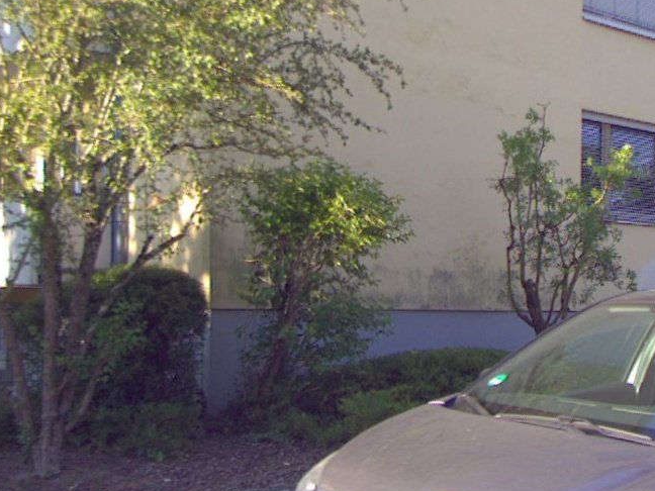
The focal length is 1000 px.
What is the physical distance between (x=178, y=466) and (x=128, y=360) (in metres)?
1.44

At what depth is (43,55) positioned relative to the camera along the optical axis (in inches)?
265

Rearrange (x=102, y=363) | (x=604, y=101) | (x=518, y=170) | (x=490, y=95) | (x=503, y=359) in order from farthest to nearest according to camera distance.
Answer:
(x=604, y=101), (x=490, y=95), (x=518, y=170), (x=102, y=363), (x=503, y=359)

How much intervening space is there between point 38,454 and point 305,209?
3315mm

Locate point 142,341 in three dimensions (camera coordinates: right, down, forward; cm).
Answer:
(-156, 79, 853)

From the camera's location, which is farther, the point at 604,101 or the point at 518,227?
the point at 604,101

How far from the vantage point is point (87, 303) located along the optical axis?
726 centimetres

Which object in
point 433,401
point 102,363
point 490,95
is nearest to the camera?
point 433,401

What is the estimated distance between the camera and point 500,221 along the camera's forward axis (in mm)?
13188

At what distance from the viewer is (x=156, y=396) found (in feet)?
29.0

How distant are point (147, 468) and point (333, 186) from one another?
331 cm

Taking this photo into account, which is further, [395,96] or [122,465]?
[395,96]

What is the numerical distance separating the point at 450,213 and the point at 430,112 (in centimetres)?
125

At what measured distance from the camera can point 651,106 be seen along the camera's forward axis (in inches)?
595

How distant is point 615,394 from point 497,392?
1.45ft

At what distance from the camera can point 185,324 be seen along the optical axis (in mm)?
9168

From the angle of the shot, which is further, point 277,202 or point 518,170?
point 518,170

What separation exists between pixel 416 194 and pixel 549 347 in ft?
27.0

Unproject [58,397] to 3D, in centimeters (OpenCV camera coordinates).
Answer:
(-224, 123, 843)

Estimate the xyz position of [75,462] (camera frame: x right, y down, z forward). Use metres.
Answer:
(-1.83, 1.53, 7.34)

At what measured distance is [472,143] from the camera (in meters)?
12.9

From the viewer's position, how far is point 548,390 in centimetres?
386

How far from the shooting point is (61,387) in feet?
23.4
